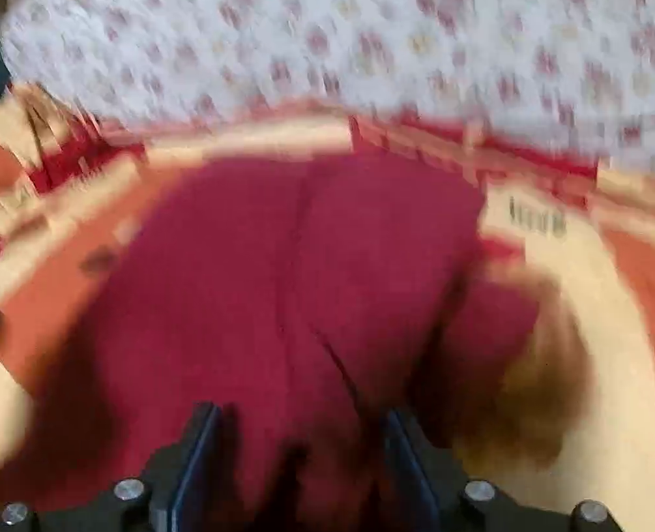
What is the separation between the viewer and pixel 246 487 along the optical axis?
9.8 cm

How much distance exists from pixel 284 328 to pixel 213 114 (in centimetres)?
43.6

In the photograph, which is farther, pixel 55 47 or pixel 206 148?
pixel 55 47

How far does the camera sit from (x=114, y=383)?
14.7 cm

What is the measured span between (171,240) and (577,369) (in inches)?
8.75

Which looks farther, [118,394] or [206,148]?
[206,148]

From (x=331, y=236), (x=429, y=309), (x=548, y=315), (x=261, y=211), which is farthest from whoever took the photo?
(x=548, y=315)

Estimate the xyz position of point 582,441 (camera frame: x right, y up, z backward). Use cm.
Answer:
(12.7, -8.1, -15.2)

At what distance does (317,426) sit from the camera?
0.107 metres

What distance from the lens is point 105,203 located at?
381mm

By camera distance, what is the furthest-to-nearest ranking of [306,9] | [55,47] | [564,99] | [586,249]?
[55,47], [306,9], [564,99], [586,249]

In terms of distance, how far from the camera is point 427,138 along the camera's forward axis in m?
0.389

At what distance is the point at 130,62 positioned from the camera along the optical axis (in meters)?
0.504

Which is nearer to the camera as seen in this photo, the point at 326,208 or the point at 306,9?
the point at 326,208

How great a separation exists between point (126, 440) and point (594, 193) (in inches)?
16.93

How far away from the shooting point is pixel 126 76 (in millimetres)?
509

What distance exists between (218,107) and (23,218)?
0.308m

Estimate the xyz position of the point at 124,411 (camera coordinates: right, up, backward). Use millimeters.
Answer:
(-82, -57, -138)

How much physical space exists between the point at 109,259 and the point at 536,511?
0.325 meters

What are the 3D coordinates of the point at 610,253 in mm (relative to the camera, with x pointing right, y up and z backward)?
(222, 16, -257)

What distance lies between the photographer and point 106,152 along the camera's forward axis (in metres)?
0.508

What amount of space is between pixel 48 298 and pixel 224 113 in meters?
0.318

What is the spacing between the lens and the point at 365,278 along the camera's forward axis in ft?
0.466
